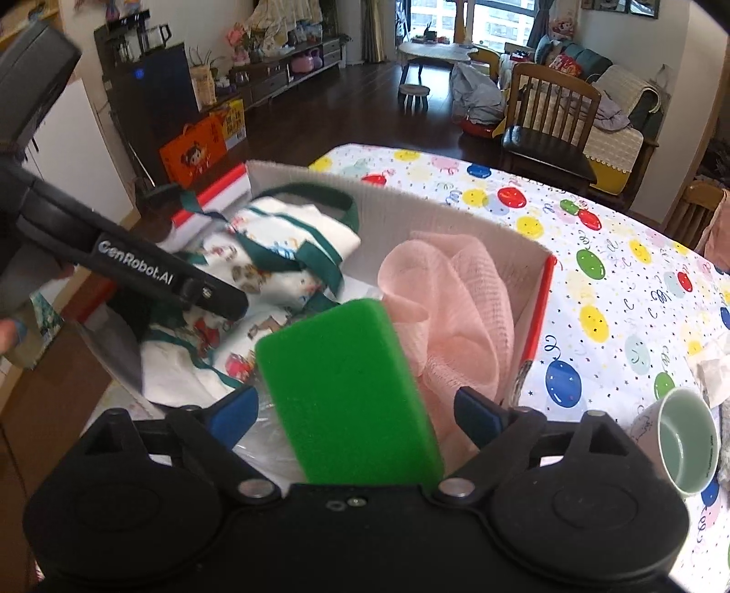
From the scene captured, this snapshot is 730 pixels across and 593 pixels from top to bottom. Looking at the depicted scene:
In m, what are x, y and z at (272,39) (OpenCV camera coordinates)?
(-0.782, -2.501, 2.308)

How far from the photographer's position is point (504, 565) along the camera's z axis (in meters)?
0.037

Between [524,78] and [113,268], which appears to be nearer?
[113,268]

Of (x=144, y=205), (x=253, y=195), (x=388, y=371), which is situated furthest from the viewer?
(x=144, y=205)

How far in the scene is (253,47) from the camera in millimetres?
2173

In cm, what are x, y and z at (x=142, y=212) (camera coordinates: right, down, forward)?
(-128.3, -59.7, 167.6)

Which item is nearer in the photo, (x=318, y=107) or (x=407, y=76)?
(x=318, y=107)

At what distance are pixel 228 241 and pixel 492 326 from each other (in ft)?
0.559

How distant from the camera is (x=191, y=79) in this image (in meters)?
1.668

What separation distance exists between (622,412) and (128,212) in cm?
215.9

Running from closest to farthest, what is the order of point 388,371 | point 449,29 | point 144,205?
point 388,371
point 144,205
point 449,29

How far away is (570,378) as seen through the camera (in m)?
0.258

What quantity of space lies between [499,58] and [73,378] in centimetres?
465.0

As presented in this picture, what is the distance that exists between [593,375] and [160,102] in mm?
2200

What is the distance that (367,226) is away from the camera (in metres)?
0.277

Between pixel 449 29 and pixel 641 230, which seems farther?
pixel 449 29

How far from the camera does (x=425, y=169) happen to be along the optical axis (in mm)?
459

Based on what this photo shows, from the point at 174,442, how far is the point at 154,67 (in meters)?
2.144

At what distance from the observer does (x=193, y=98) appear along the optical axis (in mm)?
1655

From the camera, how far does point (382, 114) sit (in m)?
2.368

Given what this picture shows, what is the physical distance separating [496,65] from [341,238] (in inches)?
165.96

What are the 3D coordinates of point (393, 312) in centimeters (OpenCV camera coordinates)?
(1.9, 0.0, 18.2)

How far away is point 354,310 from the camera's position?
0.527 feet
